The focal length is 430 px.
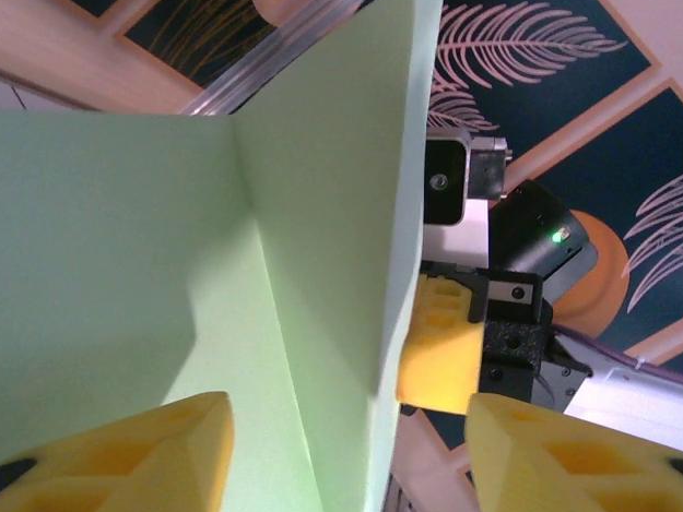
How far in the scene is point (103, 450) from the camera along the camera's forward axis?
7.0 cm

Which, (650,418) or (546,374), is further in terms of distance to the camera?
(650,418)

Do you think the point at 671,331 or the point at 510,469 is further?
the point at 671,331

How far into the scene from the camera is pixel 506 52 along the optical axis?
703 mm

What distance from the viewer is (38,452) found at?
67 millimetres

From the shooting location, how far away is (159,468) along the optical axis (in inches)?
2.45

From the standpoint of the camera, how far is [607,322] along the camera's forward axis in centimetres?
67.5

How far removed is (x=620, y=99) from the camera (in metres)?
0.66

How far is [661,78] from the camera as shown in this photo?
650 mm

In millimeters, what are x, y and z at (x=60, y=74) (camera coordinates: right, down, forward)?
(-372, -240, 566)

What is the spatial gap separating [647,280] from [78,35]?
0.87 metres

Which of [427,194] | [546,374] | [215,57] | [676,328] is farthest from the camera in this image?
[215,57]

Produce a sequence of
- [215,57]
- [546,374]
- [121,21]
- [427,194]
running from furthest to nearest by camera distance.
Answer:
[215,57] > [121,21] > [546,374] > [427,194]

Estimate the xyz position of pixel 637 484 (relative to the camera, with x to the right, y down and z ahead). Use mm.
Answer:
(41, 31, 59)

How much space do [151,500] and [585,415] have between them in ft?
1.07

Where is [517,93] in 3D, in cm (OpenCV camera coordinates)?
(28.7, -26.6, 70.1)

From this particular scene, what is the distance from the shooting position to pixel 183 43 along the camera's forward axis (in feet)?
2.17

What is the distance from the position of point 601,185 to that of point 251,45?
0.63 meters

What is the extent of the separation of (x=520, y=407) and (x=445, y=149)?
137 mm

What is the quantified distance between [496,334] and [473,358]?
0.06 metres

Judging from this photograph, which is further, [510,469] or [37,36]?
[37,36]

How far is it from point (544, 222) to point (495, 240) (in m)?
0.03

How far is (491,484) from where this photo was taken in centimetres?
8.0
